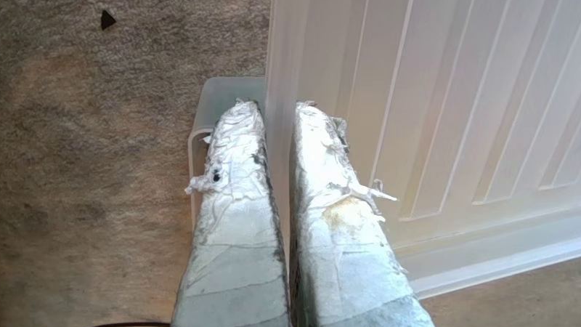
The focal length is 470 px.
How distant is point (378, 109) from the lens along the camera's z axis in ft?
0.714

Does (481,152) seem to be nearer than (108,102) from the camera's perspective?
Yes

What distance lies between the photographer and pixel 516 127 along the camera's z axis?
251mm

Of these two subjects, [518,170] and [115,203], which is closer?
[518,170]

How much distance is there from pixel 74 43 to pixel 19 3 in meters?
0.047

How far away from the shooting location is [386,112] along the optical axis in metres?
0.220

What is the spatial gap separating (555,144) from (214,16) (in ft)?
0.771

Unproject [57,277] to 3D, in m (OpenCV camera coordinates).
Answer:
(-0.275, 0.135, 0.530)

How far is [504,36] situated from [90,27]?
10.83 inches

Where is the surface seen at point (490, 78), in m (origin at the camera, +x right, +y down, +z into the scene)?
(0.092, -0.040, 0.231)

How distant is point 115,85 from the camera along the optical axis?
0.371 m

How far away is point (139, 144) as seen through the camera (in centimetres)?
41.6

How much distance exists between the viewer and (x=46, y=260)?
505 mm

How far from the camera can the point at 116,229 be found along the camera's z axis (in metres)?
0.488

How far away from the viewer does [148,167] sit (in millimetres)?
437

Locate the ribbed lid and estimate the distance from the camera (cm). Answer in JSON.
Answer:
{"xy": [494, 41], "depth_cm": 22.1}

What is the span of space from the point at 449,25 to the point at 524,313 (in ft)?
1.596

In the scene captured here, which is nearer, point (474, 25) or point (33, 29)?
point (474, 25)
